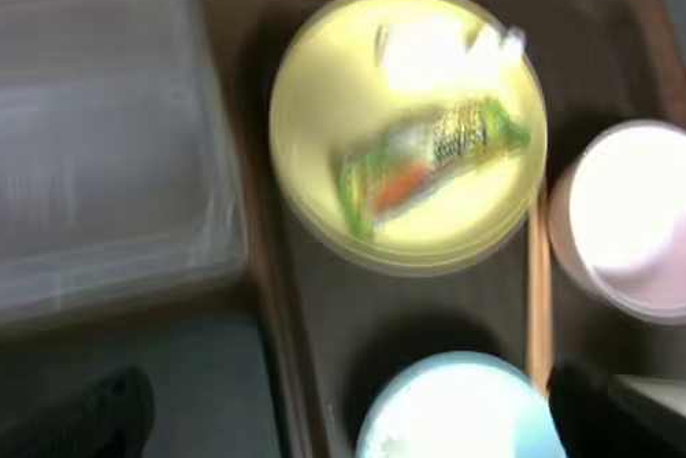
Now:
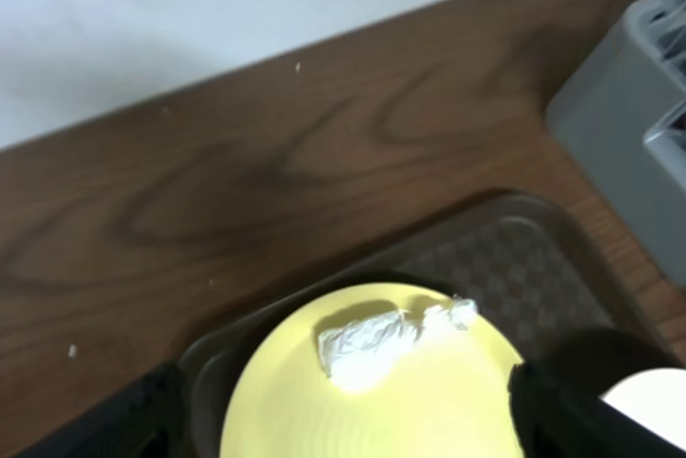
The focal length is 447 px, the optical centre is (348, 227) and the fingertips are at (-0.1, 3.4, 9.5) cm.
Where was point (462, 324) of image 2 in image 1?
[508, 57]
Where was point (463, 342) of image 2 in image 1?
[501, 83]
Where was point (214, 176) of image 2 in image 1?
out of view
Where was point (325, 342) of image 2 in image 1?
[386, 32]
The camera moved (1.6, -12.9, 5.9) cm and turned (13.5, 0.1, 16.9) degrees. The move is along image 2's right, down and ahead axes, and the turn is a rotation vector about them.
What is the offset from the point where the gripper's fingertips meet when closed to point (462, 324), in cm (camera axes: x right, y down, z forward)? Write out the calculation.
Match in image 1: (508, 57)
Lens distortion: small
Without the rotation = (508, 57) rotated by (-13.5, -0.1, -16.9) degrees = (459, 133)
Parallax in y = 133 − 324 = -191 px
Pixels from centre = 133 − 227 = -94 px
Depth = (focal length × move down − pixels from centre × move ahead) / parallax = (447 × (-12.9) − (-94) × 5.9) / (-191) = (-5766.3 − (-554.6)) / (-191) = -5211.7 / (-191) = 27.3 cm
Right of the camera = (x − centre x) × depth / focal length = (462 − 348) × 27.3 / 447 = 7.0 cm
Down from the camera = (y − centre y) × depth / focal length = (324 − 227) × 27.3 / 447 = 5.9 cm
Offset = (right, down, depth) − fingertips = (7.0, 5.9, 27.3) − (-0.1, 3.4, 9.5) = (7.1, 2.5, 17.8) cm
Would closing now pinch that exact spot? no
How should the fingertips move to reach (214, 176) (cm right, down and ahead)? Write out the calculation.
Match in image 1: out of view, so can't triangulate
Estimated depth ≈ 32.3 cm
Right of the camera = (x − centre x) × depth / focal length = (214 − 348) × 32.3 / 447 = -9.7 cm
Down from the camera = (y − centre y) × depth / focal length = (176 − 227) × 32.3 / 447 = -3.7 cm
Offset = (right, down, depth) − fingertips = (-9.7, -3.7, 32.3) − (-0.1, 3.4, 9.5) = (-9.6, -7.1, 22.8) cm
Would closing now pinch that exact spot? no
